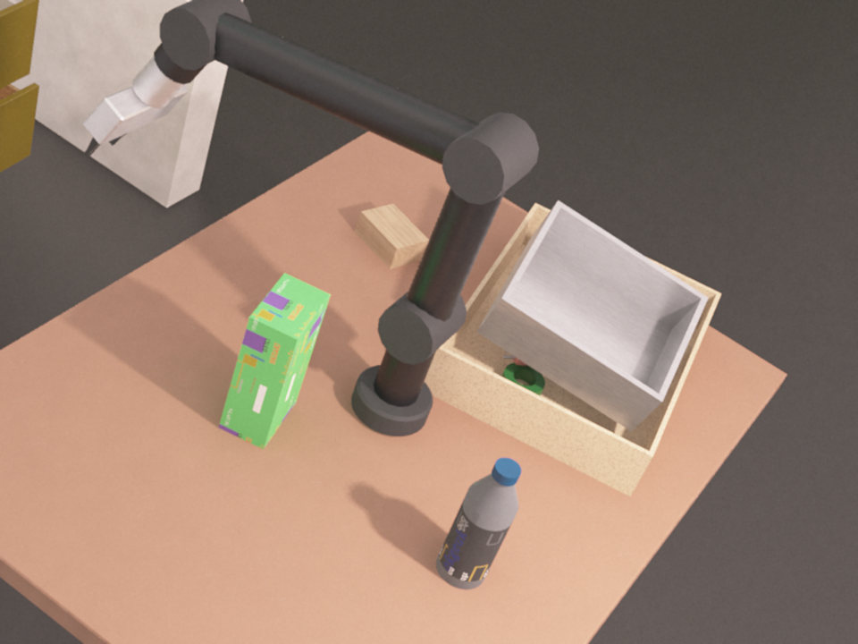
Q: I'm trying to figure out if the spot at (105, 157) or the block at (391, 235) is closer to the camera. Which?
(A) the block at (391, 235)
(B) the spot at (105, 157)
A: (A) the block at (391, 235)
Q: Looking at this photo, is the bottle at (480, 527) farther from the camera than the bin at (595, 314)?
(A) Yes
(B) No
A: (B) No
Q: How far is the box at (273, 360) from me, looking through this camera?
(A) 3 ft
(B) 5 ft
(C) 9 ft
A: (B) 5 ft
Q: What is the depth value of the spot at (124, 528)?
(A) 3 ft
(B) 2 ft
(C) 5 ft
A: (C) 5 ft
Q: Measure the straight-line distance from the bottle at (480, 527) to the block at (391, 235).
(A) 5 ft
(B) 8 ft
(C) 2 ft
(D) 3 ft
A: (C) 2 ft
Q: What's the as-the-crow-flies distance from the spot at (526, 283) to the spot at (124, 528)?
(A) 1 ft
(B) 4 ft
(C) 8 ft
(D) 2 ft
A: (D) 2 ft
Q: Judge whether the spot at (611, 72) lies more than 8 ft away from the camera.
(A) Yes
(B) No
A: (A) Yes
